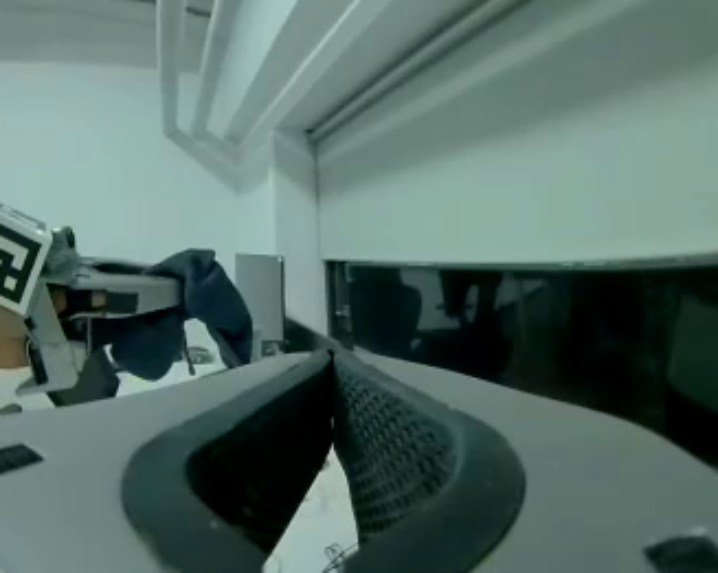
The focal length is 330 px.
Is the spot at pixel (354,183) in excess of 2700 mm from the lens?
No.
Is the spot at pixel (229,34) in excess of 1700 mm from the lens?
No.
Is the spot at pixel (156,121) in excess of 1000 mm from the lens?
Yes.
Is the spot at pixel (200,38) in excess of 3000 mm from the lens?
No.
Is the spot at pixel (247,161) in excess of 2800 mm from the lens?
No.
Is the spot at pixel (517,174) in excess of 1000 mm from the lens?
No.
